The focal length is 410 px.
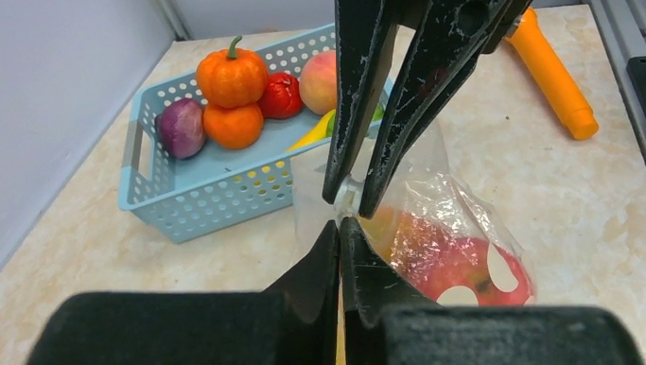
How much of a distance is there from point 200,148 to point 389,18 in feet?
1.544

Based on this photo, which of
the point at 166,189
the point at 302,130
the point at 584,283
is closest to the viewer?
the point at 584,283

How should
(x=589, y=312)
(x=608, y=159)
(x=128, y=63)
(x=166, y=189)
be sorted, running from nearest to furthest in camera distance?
(x=589, y=312) → (x=608, y=159) → (x=166, y=189) → (x=128, y=63)

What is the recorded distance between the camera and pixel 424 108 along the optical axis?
12.2 centimetres

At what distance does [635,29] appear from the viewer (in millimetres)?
502

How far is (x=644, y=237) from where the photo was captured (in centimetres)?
33.9

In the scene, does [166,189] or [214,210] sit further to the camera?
[166,189]

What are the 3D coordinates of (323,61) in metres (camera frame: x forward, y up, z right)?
(0.498, 0.148, 0.000)

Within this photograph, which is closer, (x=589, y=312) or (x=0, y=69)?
(x=589, y=312)

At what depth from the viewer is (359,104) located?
12.9cm

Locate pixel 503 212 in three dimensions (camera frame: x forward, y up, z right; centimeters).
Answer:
(38.8, -2.9, 17.6)

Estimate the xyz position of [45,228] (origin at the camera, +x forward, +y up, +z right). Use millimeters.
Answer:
(536, -58, -354)

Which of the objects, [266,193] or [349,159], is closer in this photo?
[349,159]

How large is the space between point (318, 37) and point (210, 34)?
39.5cm

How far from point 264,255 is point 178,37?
1.953 feet

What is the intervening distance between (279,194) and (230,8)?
0.499m

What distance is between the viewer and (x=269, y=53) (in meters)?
0.532

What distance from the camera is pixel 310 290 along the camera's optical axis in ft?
0.276

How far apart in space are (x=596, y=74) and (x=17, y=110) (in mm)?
735

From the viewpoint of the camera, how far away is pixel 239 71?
46.7cm

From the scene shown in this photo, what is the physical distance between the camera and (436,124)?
481 millimetres

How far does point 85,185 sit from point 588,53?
2.255ft

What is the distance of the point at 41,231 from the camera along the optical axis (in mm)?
535
